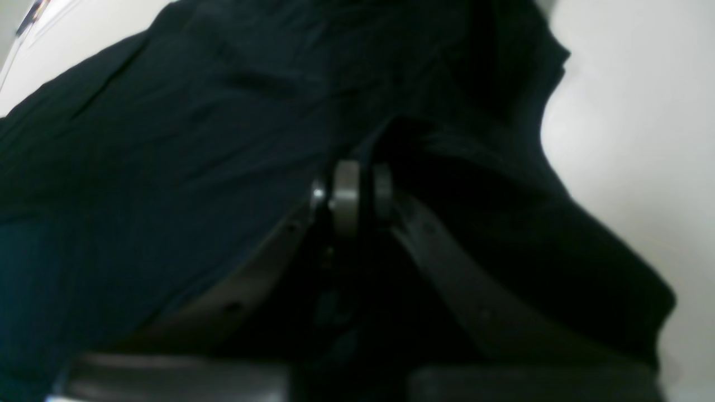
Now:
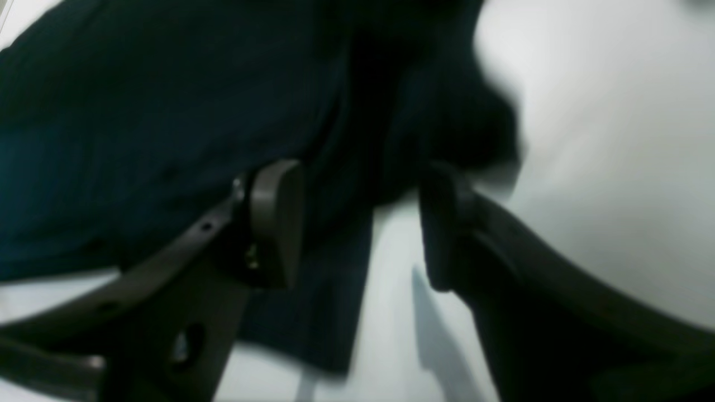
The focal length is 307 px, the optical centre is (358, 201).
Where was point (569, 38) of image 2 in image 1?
[676, 194]
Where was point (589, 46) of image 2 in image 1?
[708, 208]
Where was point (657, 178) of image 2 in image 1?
out of view
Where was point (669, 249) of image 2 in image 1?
out of view
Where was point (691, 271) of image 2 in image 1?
out of view
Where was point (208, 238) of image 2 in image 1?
on the gripper
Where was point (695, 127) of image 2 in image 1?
out of view
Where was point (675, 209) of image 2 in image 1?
out of view
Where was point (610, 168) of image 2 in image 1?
out of view
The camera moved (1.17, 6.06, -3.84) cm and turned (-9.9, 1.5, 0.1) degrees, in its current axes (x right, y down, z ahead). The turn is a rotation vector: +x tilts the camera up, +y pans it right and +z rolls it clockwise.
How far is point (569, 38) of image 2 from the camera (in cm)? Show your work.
Match in image 1: (676, 194)
Lens distortion: small
With the camera's turn undone = (676, 194) rotated by (9.9, -1.5, -0.1) degrees = (665, 141)
Shift in y = 141 - 38 = 103 px
Pixels from centre = 141 - 201 = -60 px
Depth = (focal length · move down - pixels from centre · move ahead) / shift = (307 · 6.06 - (-60) · (-3.84)) / 103 = (1860.42 - 230.4) / 103 = 1630.02 / 103 = 15.8 cm
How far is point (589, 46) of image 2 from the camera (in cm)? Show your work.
Match in image 1: (708, 208)
Lens distortion: too large to triangulate
Depth ≈ 15.2 cm
